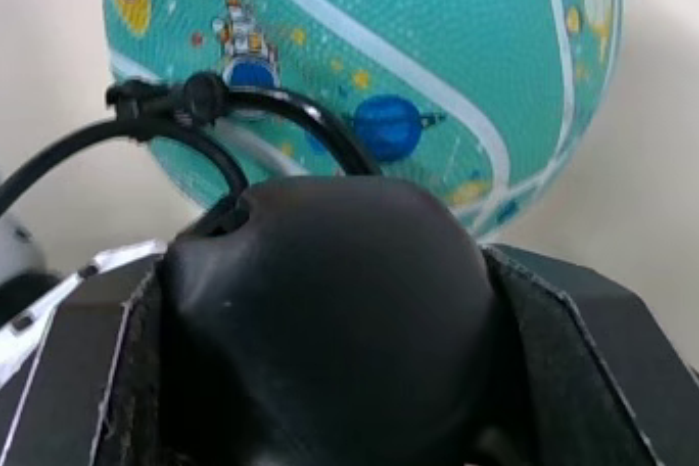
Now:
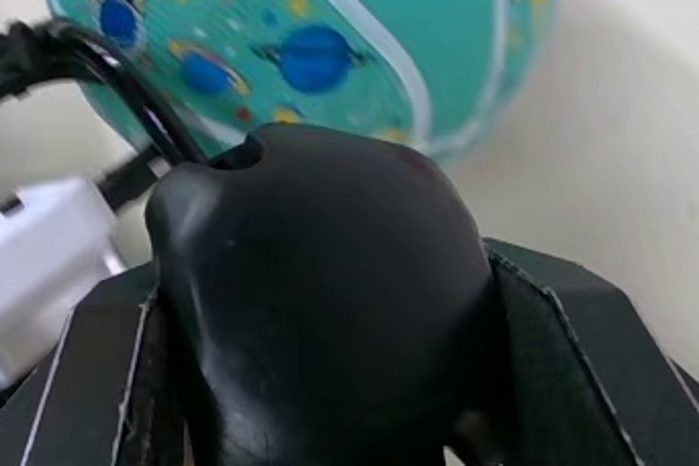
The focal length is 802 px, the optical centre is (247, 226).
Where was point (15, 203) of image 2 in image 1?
[93, 267]
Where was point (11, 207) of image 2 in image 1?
[90, 272]
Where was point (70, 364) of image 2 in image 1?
on the gripper
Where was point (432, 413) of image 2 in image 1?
on the gripper
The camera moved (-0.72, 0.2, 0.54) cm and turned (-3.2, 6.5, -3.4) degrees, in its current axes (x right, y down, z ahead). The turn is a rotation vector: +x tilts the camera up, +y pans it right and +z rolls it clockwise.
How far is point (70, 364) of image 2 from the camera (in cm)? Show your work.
Match in image 1: it moves with the camera, so can't triangulate
Estimated depth: about 7.1 cm
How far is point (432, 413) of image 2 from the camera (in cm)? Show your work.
Match in image 1: it moves with the camera, so can't triangulate
Estimated depth: about 7.9 cm
